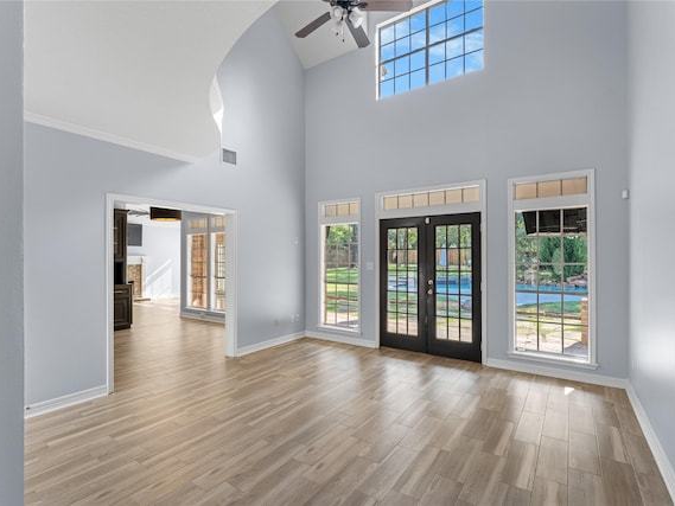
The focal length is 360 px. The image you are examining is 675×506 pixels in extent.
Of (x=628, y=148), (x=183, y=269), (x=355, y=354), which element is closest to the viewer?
(x=628, y=148)

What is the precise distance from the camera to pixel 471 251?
5.09m

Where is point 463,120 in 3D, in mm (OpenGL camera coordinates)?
(1815, 1913, -5112)

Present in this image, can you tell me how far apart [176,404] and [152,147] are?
3.00 metres

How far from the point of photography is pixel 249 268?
5721 millimetres

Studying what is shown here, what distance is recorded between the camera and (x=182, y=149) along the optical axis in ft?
15.1

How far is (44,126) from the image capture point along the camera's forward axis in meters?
3.63

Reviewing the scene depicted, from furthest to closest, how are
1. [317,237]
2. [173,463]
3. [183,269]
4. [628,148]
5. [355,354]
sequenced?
1. [183,269]
2. [317,237]
3. [355,354]
4. [628,148]
5. [173,463]

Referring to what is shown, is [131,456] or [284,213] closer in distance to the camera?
[131,456]

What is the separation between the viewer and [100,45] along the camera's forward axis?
2.66 m

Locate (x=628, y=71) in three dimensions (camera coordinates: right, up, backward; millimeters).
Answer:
(3247, 2025, -3915)

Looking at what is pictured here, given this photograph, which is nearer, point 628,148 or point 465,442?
point 465,442

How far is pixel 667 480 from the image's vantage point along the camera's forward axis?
2308 mm

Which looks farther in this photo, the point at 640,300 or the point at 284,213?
the point at 284,213

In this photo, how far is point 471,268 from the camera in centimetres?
509

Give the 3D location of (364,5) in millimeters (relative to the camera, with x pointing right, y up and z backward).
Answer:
(307, 2762, -3982)

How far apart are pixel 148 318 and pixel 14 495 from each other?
9.18 meters

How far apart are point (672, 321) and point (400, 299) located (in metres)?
3.65

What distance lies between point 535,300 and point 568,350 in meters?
0.70

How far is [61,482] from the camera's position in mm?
2442

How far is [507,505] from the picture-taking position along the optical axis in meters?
2.16

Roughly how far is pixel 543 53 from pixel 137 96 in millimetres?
4771

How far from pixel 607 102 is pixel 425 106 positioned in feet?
7.63
